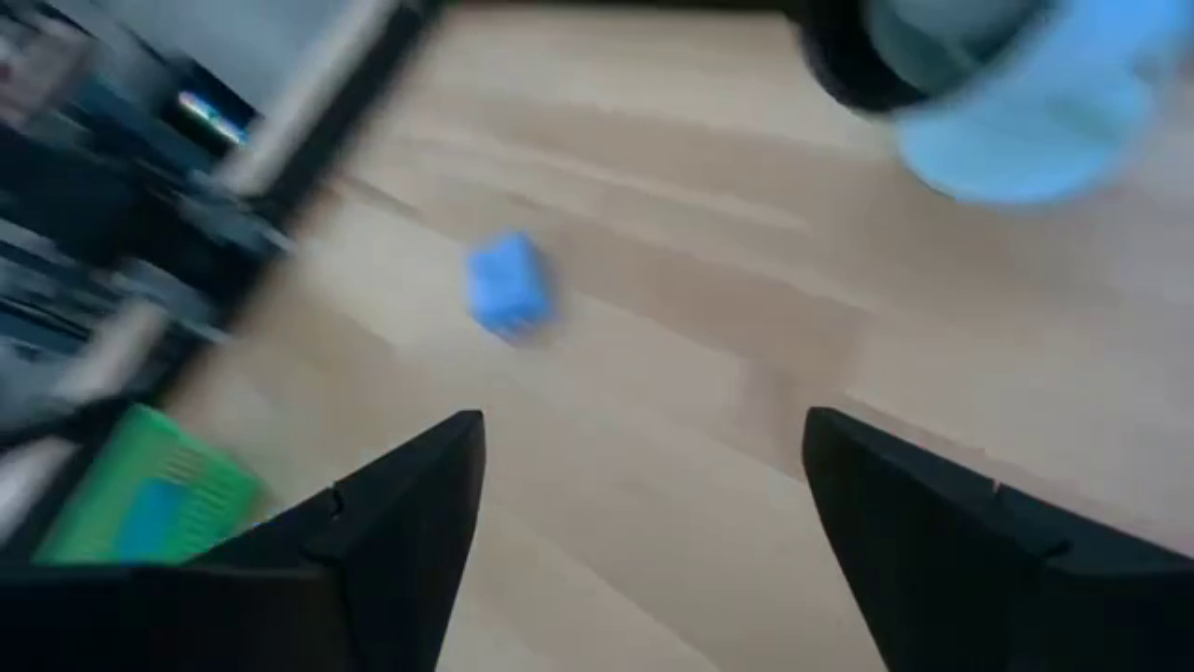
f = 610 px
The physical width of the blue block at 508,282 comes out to 51 mm.
